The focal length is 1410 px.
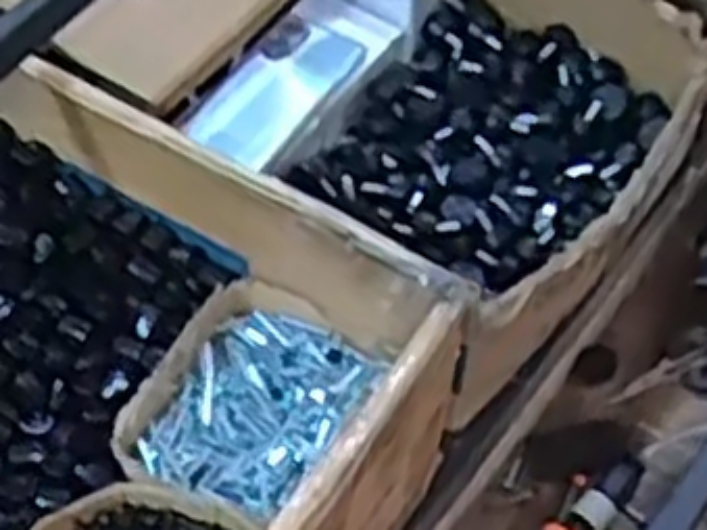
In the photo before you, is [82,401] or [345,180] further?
[345,180]

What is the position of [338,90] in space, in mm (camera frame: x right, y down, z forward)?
(-11, -130, 1067)

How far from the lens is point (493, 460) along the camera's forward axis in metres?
0.953

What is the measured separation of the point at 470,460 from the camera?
0.951 meters

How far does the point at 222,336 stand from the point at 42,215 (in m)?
0.148

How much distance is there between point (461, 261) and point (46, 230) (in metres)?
0.287

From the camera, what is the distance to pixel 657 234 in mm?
1059

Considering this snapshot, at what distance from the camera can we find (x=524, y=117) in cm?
107.8

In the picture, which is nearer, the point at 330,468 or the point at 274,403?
the point at 330,468

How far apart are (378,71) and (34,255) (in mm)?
311

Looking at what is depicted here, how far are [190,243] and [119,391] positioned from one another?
0.109 meters

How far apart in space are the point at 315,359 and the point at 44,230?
20.6 cm

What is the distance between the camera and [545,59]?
3.659ft

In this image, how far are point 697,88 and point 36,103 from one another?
448 mm

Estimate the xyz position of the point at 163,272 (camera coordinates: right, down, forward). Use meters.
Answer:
(-0.126, 0.005, 0.935)

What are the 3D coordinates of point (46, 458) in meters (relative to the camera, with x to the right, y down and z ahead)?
(-0.193, 0.122, 0.882)

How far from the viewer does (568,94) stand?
1089 millimetres

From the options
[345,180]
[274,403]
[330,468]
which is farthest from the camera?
[345,180]

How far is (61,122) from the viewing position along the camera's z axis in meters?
0.941

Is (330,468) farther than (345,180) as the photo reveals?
No

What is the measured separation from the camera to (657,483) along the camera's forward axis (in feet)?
3.128

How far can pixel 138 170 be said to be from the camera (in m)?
0.922

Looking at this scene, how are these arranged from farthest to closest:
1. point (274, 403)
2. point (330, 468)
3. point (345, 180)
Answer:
point (345, 180) > point (274, 403) > point (330, 468)
